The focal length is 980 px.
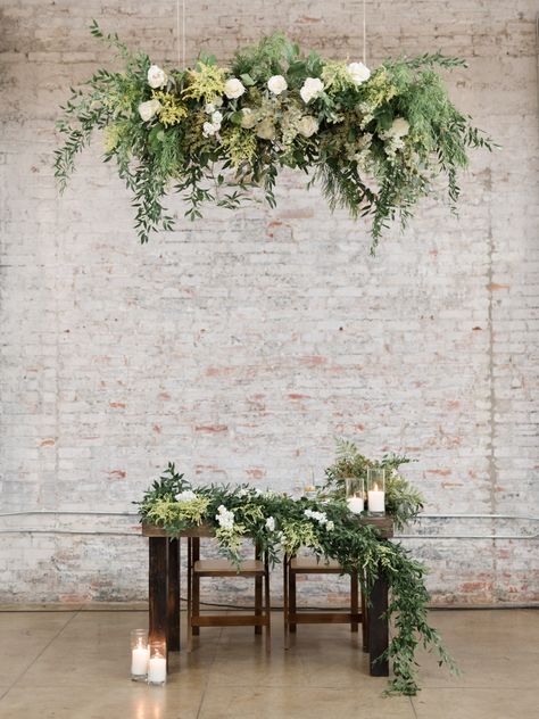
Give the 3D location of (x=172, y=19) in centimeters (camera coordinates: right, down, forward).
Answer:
(-70, -243, 702)

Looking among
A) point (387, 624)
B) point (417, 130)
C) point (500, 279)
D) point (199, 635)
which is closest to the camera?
point (417, 130)

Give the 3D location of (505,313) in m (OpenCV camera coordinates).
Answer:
(1.66, -0.32, 6.89)

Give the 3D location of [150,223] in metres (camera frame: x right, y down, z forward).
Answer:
(-0.84, -0.96, 6.93)

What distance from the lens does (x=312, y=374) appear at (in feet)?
22.7

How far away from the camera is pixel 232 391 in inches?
272

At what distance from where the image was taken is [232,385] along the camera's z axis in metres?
6.92

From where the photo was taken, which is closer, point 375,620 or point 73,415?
point 375,620

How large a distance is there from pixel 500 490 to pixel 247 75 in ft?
12.9

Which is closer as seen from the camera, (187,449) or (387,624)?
(387,624)

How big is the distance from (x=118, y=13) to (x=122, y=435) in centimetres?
301

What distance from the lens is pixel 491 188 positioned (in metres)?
6.94

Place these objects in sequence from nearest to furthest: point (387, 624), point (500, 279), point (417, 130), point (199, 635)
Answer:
point (417, 130)
point (387, 624)
point (199, 635)
point (500, 279)

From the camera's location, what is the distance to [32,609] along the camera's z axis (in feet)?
22.0

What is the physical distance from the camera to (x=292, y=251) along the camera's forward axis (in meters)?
6.95

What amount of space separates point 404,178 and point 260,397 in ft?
9.66

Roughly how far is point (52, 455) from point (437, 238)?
312 cm

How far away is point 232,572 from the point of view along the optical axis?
541 centimetres

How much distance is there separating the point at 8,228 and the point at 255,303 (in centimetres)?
183

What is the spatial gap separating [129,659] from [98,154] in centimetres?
357

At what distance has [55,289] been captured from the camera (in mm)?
6949

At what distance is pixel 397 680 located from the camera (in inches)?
185

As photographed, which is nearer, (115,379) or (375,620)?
(375,620)
